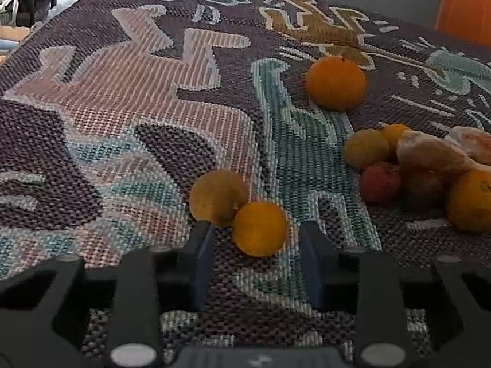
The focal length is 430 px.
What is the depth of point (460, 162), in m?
0.223
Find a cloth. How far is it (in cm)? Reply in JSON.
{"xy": [81, 113], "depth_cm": 23.4}
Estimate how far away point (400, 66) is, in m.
0.397
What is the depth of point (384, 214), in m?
0.223
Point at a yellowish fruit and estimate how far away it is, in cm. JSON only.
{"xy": [217, 197], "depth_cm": 18.6}
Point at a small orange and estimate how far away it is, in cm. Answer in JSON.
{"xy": [259, 228], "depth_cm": 17.7}
